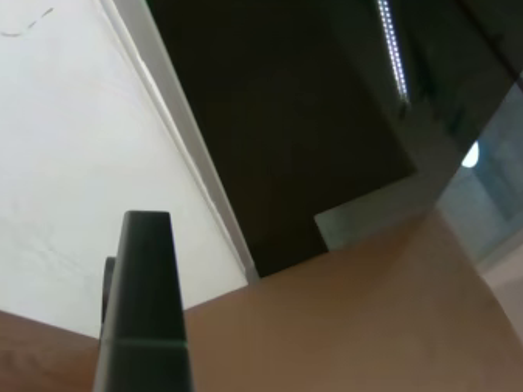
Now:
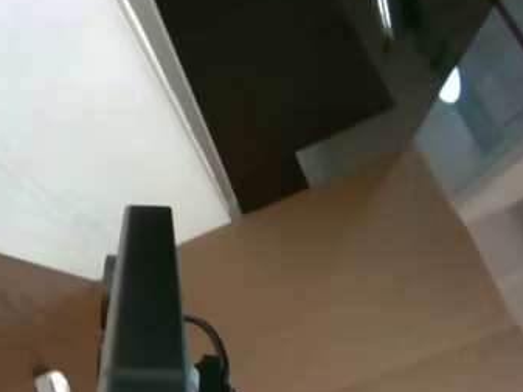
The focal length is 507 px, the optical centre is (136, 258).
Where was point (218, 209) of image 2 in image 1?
[234, 272]
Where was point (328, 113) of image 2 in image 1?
[347, 178]
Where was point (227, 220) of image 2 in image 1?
[243, 283]
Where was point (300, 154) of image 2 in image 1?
[319, 218]
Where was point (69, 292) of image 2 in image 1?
[77, 352]
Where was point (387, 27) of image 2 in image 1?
[402, 93]
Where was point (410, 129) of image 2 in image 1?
[432, 195]
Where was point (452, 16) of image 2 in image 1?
[473, 84]
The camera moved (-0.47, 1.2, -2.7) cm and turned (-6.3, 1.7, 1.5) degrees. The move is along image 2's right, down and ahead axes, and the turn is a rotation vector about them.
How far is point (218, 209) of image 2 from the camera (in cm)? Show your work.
Match in image 1: (234, 272)
Lens distortion: small
Corrected for the turn = (234, 272) rotated by (6.3, -1.7, -1.5) degrees = (218, 214)
Parallax in y = 214 - 209 = 5 px, too small to triangulate
Depth ≈ 105.2 cm
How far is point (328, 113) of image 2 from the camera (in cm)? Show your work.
Match in image 1: (347, 178)
Lens distortion: small
Corrected for the turn = (347, 178) rotated by (6.3, -1.7, -1.5) degrees = (332, 116)
Parallax in x = 332 - 328 = 4 px, too small to triangulate
Depth ≈ 82.5 cm
